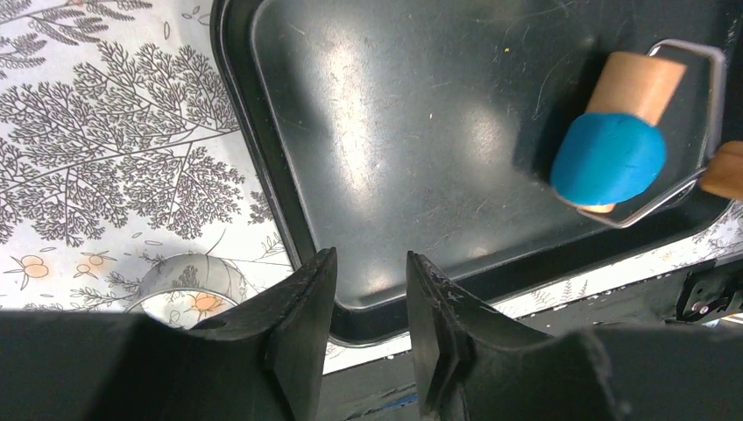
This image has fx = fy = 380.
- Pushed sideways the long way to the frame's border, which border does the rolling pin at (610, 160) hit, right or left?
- left
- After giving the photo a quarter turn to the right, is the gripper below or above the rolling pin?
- above
